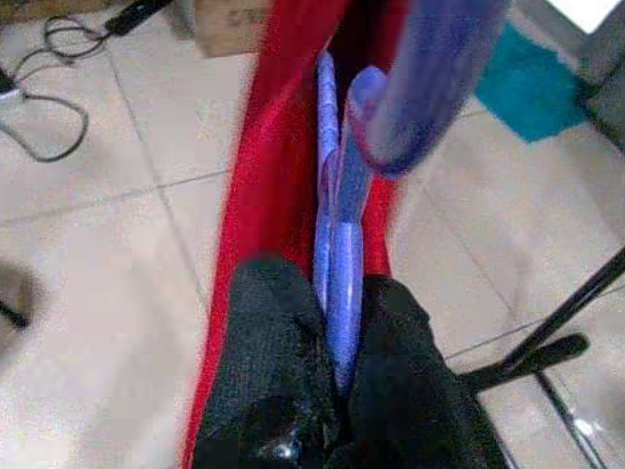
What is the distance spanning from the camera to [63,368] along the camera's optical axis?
0.836m

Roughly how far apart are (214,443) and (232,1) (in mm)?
1353

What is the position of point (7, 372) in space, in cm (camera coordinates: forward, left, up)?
(82.0, 48.5, -22.0)

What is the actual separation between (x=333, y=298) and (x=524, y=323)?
1031 mm

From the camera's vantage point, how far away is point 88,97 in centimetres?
118.6

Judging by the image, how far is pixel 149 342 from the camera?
0.881m

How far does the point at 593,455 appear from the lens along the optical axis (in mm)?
887

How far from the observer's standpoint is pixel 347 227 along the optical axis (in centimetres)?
8.2

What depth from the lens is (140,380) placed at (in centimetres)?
84.4

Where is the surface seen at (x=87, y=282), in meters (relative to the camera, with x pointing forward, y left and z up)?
(0.923, 0.398, -0.084)

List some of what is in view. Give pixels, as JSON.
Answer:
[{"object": "purple plastic hanger", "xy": [342, 237]}]

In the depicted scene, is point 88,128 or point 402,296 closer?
point 402,296

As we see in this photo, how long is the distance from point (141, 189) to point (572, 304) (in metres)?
0.778

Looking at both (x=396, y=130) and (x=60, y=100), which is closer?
(x=396, y=130)

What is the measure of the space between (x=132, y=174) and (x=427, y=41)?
1080mm

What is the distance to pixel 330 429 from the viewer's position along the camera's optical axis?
0.207 ft

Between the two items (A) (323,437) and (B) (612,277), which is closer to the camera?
(A) (323,437)

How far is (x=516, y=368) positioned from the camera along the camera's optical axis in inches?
36.65
